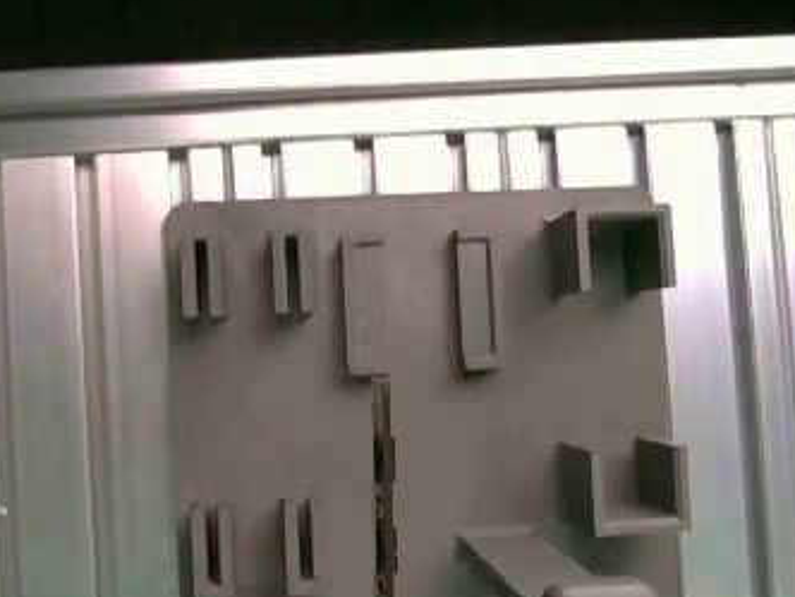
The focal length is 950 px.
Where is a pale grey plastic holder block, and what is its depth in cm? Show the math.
Location: (506, 308)
Edges: (175, 476), (680, 446)
Apparent size = √((680 − 175)² + (476 − 446)²) = 506 px
True size ≈ 20.1 cm
Depth = focal length × true size / apparent size = 950 × 20.1 / 506 = 37.7 cm
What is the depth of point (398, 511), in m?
0.393
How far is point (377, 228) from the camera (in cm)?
39.9
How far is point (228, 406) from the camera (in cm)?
39.4
